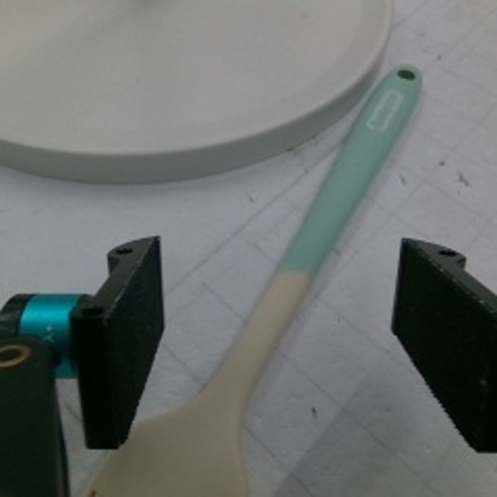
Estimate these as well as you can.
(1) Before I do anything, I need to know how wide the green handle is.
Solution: 14 millimetres
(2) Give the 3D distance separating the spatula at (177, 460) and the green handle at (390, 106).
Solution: 136 millimetres
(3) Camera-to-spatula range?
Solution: 101 millimetres
